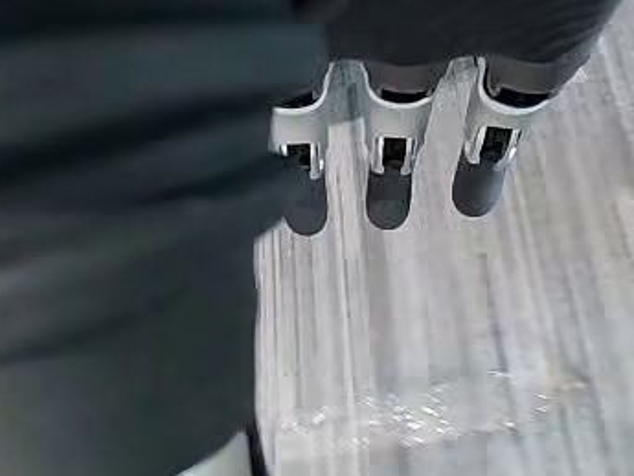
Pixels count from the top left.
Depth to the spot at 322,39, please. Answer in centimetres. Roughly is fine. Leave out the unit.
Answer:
6
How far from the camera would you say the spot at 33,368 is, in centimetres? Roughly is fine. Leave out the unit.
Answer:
5
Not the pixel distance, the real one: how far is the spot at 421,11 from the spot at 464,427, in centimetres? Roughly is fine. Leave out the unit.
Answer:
58
